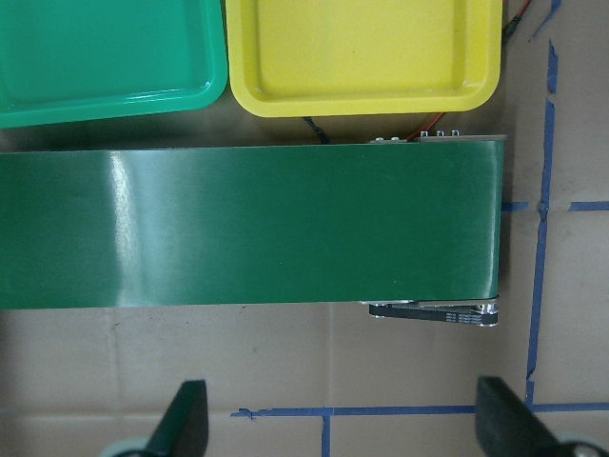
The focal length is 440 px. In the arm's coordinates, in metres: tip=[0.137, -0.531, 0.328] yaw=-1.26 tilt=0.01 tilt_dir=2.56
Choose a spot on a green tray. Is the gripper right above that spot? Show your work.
Green tray: at (96, 59)
Where the gripper would land: (322, 262)
Gap right in the image ~ -0.229 m
Gap up in the image ~ 0.206 m
Image right, in the arm's axes = (cos(yaw), sin(yaw)) = (cos(-1.26), sin(-1.26)) = (0.306, -0.952)
Image up, in the arm's axes = (-sin(yaw), cos(yaw)) = (0.952, 0.306)
Move = gap right * image right + gap up * image up = -0.229 * (0.306, -0.952) + 0.206 * (0.952, 0.306) = (0.126, 0.281) m
Goal = tip + move = (0.137, -0.531) + (0.126, 0.281) = (0.263, -0.250) m
Distance to move = sqrt(0.126**2 + 0.281**2) = 0.308 m
Lined up (within 0.02 m)? 0.308 >= 0.02, so no
